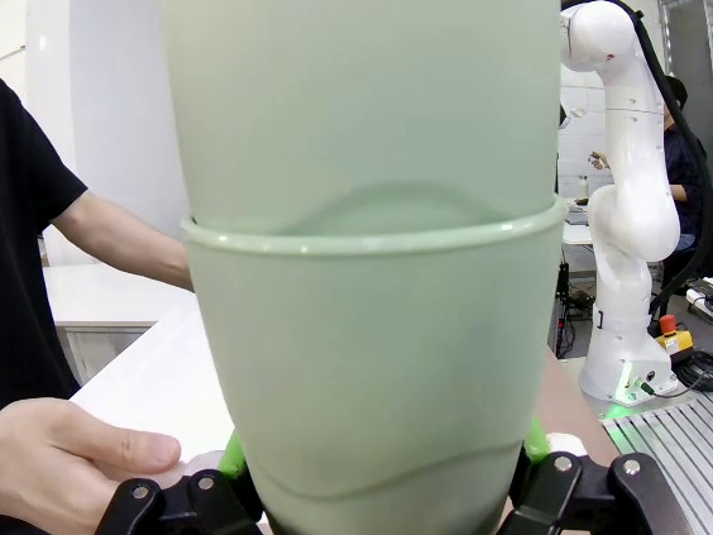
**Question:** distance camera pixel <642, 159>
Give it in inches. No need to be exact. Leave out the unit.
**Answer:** 25

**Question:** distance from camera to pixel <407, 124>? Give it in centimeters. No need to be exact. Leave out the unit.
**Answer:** 6

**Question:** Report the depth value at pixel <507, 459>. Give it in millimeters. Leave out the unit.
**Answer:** 94

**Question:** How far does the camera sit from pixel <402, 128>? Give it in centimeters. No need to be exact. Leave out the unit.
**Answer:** 6

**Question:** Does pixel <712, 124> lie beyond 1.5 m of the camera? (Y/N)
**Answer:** Y

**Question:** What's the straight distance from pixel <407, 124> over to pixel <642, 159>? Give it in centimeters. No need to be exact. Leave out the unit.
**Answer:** 75

